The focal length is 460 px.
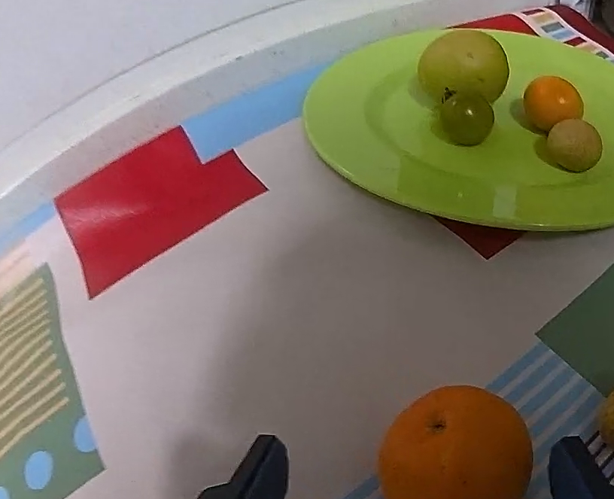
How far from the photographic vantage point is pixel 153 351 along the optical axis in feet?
0.59

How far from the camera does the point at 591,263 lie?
0.17m

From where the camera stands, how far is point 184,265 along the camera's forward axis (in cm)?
21.0

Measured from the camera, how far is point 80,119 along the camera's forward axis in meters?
0.25

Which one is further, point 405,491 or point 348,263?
point 348,263

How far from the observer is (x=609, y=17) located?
32.8cm

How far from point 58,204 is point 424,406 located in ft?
0.76

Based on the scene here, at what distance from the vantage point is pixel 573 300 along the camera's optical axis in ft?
0.51

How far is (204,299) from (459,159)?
0.447 ft

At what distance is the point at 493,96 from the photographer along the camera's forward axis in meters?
0.23

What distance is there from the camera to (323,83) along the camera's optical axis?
267 millimetres

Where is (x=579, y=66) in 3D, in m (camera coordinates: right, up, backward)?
(0.176, 0.135, -0.261)

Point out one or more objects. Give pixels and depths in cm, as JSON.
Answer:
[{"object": "lone orange", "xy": [455, 460], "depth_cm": 9.6}]

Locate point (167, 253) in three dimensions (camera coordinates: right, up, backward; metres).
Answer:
(-0.068, 0.000, -0.219)

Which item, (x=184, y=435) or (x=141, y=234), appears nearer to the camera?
(x=184, y=435)

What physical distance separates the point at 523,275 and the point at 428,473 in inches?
4.00

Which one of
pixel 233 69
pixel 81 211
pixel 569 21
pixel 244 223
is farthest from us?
pixel 569 21

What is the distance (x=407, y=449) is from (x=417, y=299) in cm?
7.6
